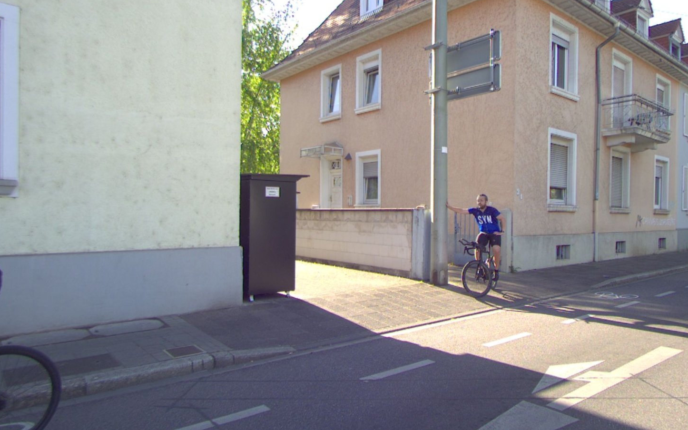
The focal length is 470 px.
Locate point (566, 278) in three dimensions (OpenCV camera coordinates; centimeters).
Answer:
(522, 145, 1094)

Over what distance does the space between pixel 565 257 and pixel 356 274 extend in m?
6.94

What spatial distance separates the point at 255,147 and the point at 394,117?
47.7ft

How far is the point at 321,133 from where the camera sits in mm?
18627

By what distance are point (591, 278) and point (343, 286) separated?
642 centimetres

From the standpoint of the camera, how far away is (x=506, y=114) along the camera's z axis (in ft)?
40.0

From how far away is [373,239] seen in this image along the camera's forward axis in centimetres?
1110

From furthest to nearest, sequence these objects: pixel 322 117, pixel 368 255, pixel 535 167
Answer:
pixel 322 117, pixel 535 167, pixel 368 255

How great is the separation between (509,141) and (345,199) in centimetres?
696

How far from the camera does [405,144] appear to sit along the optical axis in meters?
15.0

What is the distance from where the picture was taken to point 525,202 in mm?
12306

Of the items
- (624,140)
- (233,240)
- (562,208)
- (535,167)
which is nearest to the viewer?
(233,240)

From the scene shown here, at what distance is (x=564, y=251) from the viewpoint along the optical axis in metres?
14.0

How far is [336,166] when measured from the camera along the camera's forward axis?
60.4ft

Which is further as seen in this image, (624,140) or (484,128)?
(624,140)

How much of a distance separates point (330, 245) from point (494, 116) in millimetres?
5455

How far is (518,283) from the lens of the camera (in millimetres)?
10043

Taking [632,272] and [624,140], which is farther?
[624,140]

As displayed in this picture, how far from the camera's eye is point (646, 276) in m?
12.0

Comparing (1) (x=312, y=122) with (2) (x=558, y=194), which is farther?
(1) (x=312, y=122)

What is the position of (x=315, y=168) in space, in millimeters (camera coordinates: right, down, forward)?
(-1144, -1818, 19006)

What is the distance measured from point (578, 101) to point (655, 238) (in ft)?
25.1

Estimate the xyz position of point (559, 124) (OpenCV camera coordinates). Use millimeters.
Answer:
(6219, -2500, 13422)
